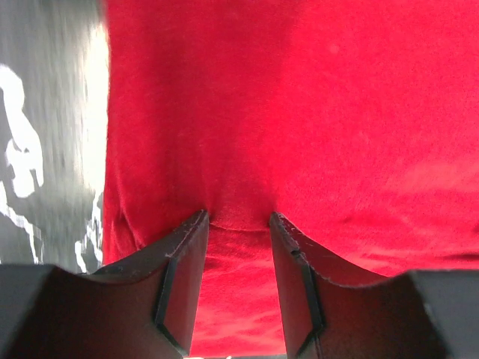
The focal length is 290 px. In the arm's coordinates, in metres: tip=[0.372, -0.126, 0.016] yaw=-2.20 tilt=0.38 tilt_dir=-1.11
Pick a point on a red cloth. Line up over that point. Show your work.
Red cloth: pixel (326, 112)
Where the gripper would land: (236, 219)
Gap right in the image ≈ 0.039 m
Gap up in the image ≈ 0.055 m
Image right, in the arm's axes = (cos(yaw), sin(yaw)) = (cos(-2.20), sin(-2.20)) = (-0.589, -0.808)
Image up, in the arm's axes = (-sin(yaw), cos(yaw)) = (0.808, -0.589)
Move = gap right × image right + gap up × image up = 0.039 × (-0.589, -0.808) + 0.055 × (0.808, -0.589) = (0.021, -0.064) m
Target = tip + move = (0.372, -0.126) + (0.021, -0.064) = (0.393, -0.190) m
Distance to move = √(0.021² + (-0.064)²) = 0.067 m
Lined up already (within 0.02 m)? 0.067 ≥ 0.02, so no
